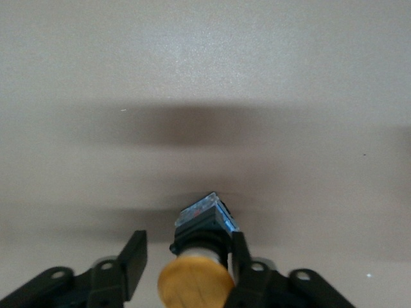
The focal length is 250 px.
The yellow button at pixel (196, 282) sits 5.0cm from the gripper's fingertips.
